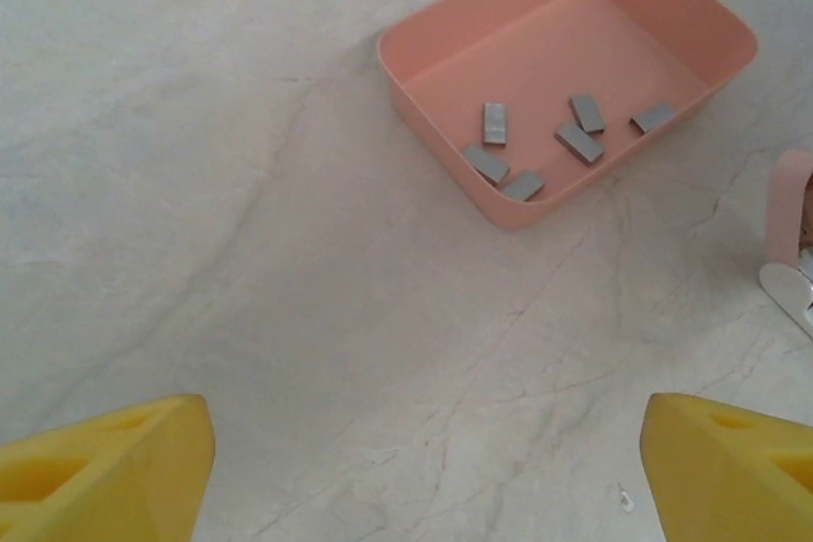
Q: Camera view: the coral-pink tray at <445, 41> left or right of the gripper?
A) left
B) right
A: B)
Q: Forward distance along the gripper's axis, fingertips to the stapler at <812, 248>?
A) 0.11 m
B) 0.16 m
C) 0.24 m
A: B)
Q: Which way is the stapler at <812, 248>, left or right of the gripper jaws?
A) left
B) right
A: B)
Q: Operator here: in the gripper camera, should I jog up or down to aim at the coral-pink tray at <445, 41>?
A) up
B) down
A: A)
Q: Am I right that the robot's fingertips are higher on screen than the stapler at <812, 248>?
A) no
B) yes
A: A)
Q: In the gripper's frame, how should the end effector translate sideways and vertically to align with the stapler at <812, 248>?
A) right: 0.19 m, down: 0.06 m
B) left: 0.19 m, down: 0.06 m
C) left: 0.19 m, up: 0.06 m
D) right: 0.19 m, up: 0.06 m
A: A)
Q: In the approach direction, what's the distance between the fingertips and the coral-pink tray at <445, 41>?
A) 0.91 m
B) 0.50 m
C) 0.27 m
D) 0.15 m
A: C)
